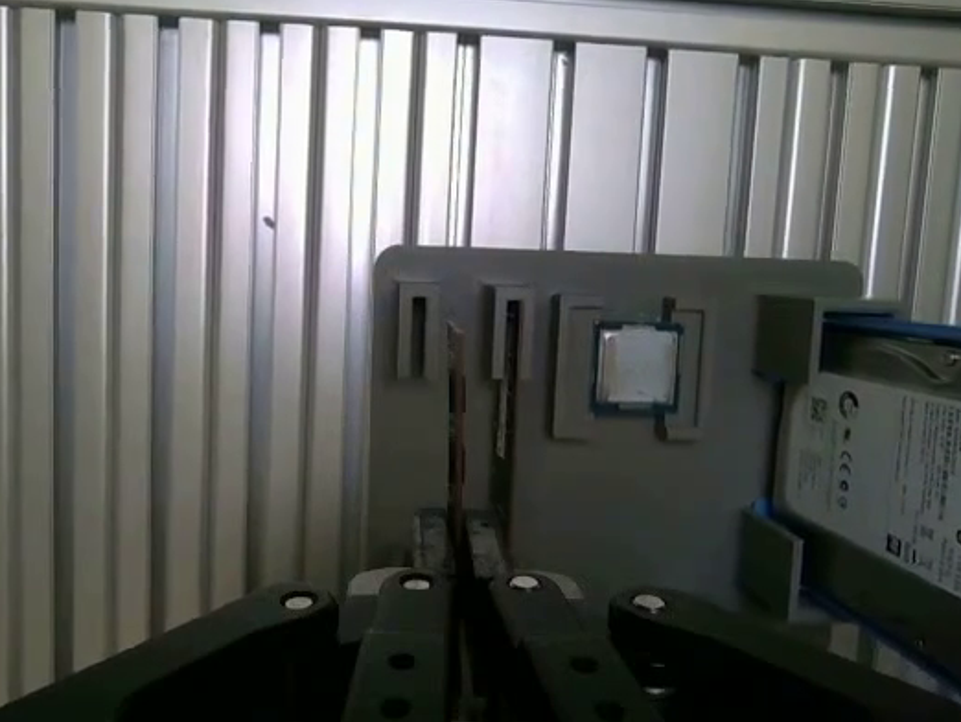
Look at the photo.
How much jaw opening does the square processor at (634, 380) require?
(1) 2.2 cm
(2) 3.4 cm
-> 2
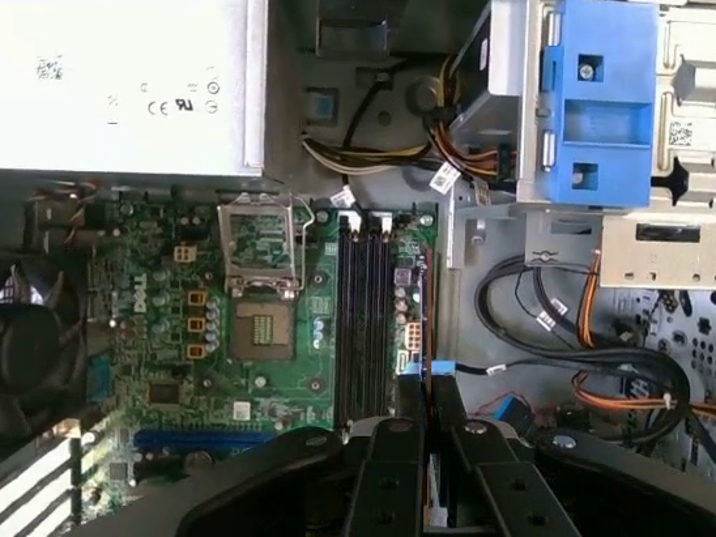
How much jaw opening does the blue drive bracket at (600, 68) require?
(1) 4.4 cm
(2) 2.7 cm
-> 1
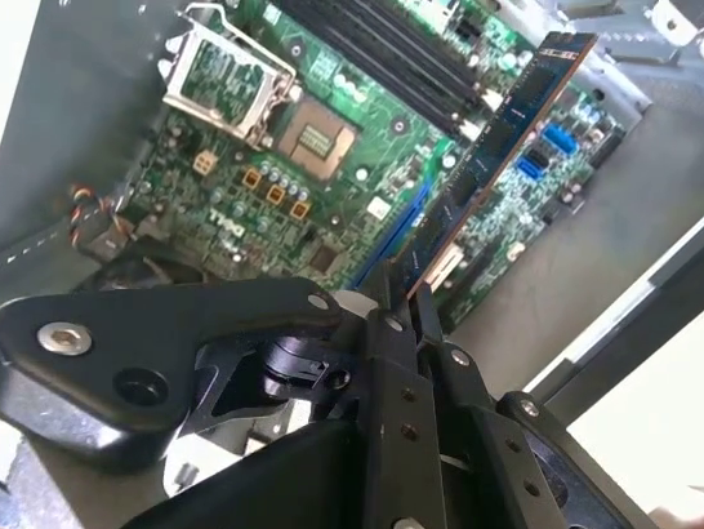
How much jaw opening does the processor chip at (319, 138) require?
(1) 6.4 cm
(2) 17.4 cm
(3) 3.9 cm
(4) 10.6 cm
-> 3
